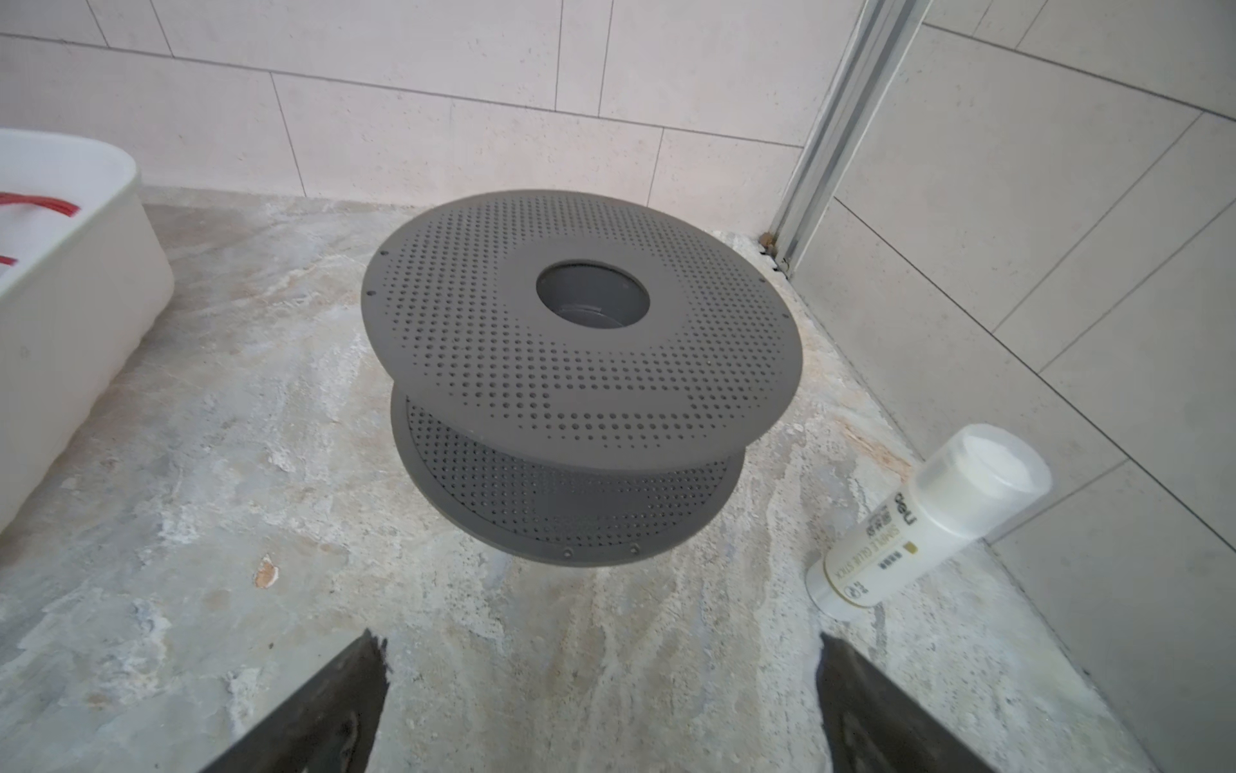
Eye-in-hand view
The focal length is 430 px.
Tell me how wide the dark perforated spool @ column 594, row 350 is. No need to be exact. 0.21 metres
What's the camera depth reading for the dark perforated spool @ column 594, row 350? No need to be exact. 0.18 metres
What distance separates the white tub @ column 87, row 280 from the dark perforated spool @ column 594, row 350? No need to be exact. 0.21 metres
